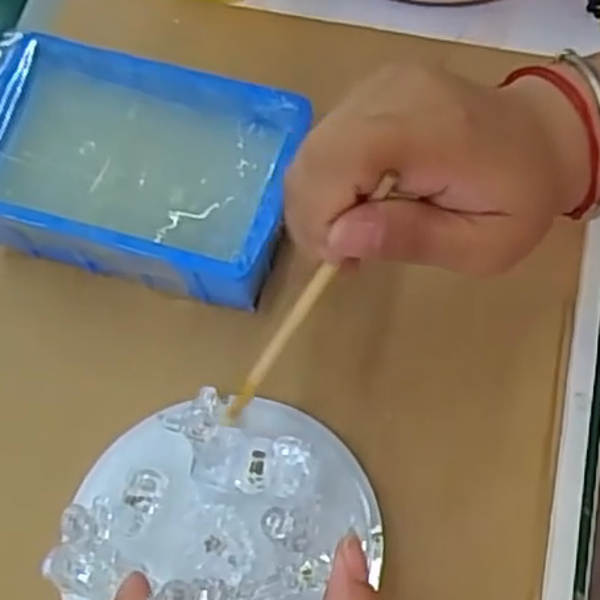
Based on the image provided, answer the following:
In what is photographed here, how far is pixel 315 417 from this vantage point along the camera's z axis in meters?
0.367

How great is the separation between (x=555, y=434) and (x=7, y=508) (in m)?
0.251

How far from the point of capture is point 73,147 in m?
0.393

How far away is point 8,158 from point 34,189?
2.1cm

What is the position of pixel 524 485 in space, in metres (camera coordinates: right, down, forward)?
(0.099, 0.083, 0.356)

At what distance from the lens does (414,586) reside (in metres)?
0.331

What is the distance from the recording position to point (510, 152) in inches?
10.23

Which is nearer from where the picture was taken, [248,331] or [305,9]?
[248,331]

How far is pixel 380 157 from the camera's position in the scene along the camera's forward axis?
23.9 cm

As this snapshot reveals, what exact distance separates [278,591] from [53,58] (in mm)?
264

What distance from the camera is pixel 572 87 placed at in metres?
0.304

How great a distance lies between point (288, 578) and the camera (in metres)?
0.318

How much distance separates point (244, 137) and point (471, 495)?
198 mm

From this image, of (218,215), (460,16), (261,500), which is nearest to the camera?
(261,500)

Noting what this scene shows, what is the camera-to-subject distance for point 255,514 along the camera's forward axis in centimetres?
33.6

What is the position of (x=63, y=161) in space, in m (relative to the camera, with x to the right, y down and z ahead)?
(-0.103, -0.060, 0.381)

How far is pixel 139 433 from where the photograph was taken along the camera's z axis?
1.195 feet

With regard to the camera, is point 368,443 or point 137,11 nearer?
point 368,443

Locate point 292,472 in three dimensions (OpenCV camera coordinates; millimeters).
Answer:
(-3, 73, 347)

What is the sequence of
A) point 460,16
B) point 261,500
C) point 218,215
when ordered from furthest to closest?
point 460,16
point 218,215
point 261,500

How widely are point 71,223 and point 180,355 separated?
0.264ft

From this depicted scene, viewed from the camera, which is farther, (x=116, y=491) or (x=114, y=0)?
(x=114, y=0)

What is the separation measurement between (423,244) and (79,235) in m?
0.172
